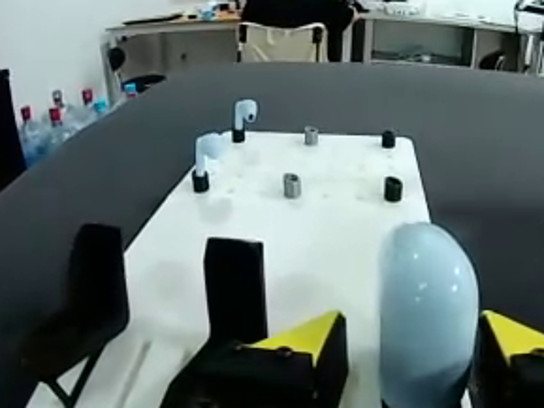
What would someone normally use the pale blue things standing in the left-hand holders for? They are earbuds, normally worn in the ears to listen to audio.
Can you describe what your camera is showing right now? A white board lies on a dark grey surface, with two light blue earbuds standing in black holders and some small silver and black cylinders on it. Black gripper parts with yellow pieces are in the foreground, along with a rounded light blue object. Plastic bottles, a chair and desks are visible in the background.
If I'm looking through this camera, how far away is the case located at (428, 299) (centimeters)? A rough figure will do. 8
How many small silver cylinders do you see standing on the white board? Two silver cylinders.
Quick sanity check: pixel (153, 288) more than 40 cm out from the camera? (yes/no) No
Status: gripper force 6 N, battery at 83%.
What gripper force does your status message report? 6 N
